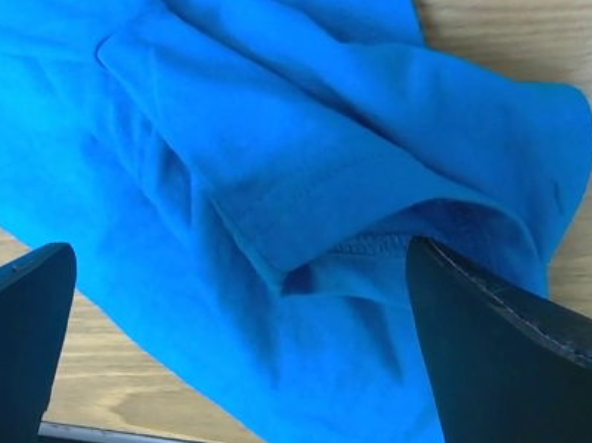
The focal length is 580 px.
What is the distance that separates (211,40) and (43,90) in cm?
7.7

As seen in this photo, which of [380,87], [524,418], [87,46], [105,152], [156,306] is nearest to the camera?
[524,418]

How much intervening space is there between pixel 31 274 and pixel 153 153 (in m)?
0.07

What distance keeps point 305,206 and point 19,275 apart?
73 mm

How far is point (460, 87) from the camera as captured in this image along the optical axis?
0.15 meters

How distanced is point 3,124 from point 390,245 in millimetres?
165

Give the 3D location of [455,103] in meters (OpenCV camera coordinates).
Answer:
(0.042, -0.031, 0.153)

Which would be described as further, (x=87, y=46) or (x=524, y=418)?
(x=87, y=46)

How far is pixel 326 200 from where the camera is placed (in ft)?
0.51

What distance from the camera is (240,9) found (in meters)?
0.17

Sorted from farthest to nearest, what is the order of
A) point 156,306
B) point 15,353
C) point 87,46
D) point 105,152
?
point 156,306 → point 105,152 → point 87,46 → point 15,353

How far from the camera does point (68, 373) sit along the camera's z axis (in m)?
0.31

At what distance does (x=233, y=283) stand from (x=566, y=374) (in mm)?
119

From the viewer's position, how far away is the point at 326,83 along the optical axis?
15.7 centimetres

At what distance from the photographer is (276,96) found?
0.509ft

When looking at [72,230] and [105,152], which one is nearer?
[105,152]

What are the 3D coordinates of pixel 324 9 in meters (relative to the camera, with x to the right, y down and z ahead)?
(0.008, -0.063, 0.170)

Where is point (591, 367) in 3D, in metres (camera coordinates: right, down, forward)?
(0.035, 0.017, 0.073)

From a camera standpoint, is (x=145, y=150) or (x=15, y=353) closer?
(x=15, y=353)

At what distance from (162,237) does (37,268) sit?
0.09 meters

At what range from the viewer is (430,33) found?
168 mm

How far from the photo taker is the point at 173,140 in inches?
6.38

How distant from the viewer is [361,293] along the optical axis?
0.17 m
